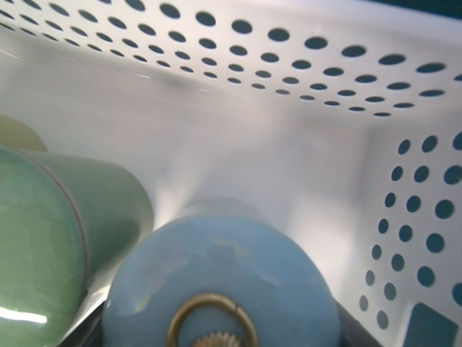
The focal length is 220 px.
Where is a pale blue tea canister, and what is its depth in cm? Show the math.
Pixel: (220, 317)
Edges: (105, 305), (335, 305)
Size in the image = 335 - 105 = 230 px
Physical size ≈ 7.6 cm
Distance = focal length * physical size / size in the image = 220 * 7.6 / 230 = 7.3 cm
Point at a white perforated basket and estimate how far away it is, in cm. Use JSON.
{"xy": [273, 104], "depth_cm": 14.7}
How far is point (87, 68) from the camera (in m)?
0.155
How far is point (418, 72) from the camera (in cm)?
8.4
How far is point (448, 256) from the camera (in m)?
0.095
